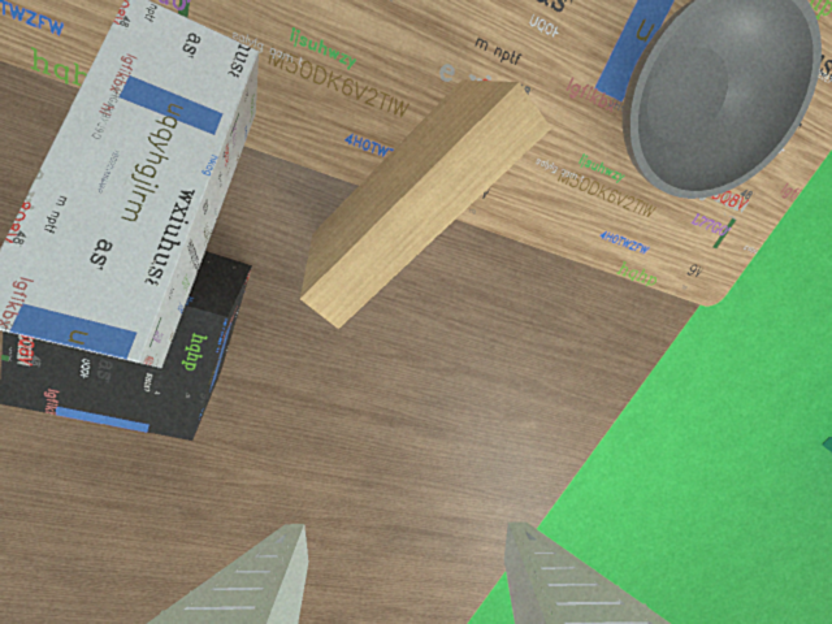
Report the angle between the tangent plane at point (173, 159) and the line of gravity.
51 degrees

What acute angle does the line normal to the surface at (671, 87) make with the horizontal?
90 degrees

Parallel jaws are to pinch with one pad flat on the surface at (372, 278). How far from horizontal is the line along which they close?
90 degrees

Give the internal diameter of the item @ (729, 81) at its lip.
9.1 cm

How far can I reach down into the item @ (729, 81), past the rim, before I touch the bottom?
2.8 cm

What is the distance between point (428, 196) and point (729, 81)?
20.4 cm

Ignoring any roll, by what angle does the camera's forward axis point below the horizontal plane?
61 degrees

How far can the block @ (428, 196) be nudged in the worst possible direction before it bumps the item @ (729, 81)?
6.4 cm

